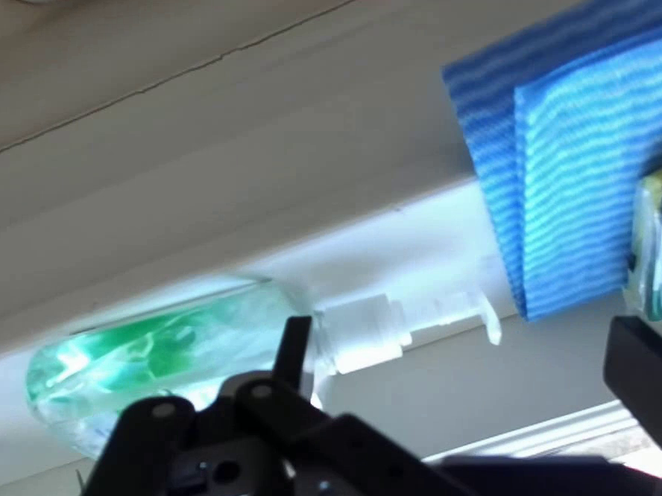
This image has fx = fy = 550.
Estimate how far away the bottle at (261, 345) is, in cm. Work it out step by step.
Actual size ≈ 18.7 cm
Edges: (31, 410), (458, 290)
Size in pixels = √((458 - 31)² + (410 - 290)²) = 444 px
Depth = focal length × actual size / size in pixels = 550 × 18.7 / 444 = 23.2 cm
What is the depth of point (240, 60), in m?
0.316
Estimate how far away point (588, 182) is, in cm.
19.2
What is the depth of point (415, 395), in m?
0.265
